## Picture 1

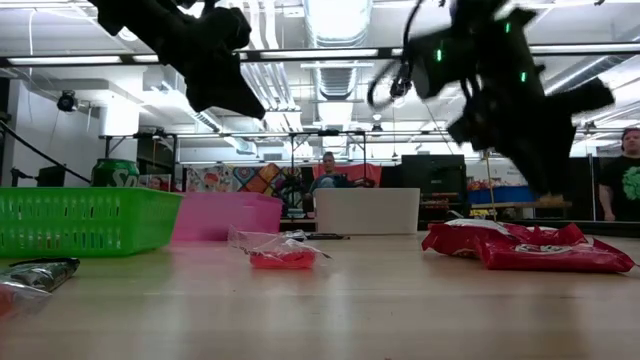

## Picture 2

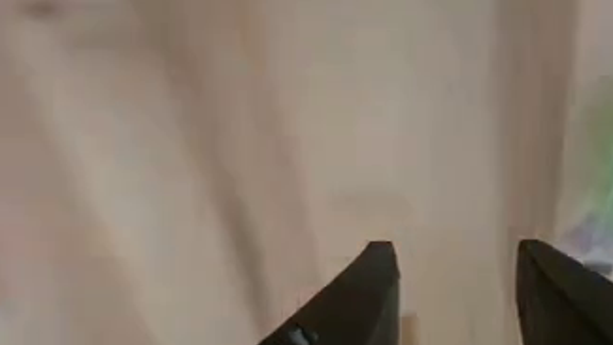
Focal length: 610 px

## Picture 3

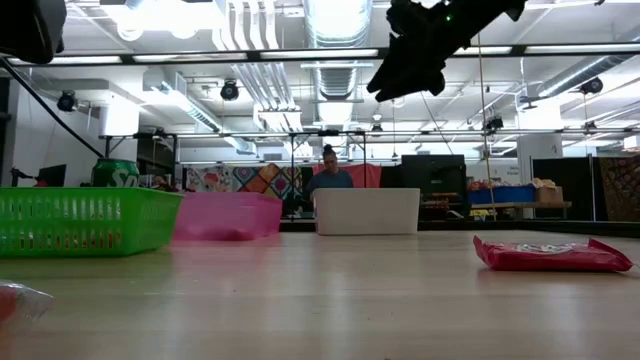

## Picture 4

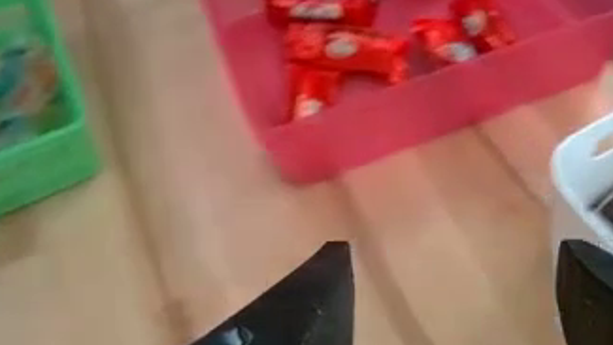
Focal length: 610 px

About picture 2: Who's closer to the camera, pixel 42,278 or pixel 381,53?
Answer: pixel 381,53
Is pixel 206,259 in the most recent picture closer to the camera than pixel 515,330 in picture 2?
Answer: nope
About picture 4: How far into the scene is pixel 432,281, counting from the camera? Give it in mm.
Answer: 329 mm
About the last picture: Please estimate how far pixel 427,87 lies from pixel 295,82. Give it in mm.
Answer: 108 mm
